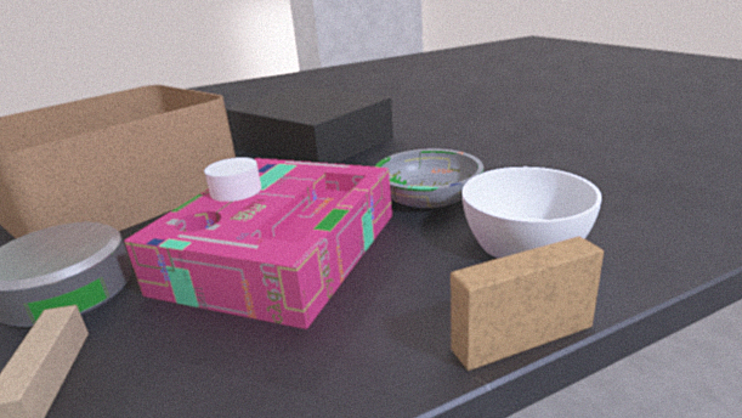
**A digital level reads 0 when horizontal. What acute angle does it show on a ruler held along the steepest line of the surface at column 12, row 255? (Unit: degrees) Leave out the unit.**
0

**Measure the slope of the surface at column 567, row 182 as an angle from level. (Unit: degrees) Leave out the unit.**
84

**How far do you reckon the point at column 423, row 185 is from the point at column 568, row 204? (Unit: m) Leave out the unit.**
0.137

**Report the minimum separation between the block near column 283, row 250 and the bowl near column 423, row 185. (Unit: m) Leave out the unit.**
0.004

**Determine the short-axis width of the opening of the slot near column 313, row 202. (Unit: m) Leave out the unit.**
0.037

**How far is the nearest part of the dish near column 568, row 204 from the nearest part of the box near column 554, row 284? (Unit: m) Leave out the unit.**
0.037

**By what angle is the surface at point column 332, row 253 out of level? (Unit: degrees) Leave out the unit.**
90

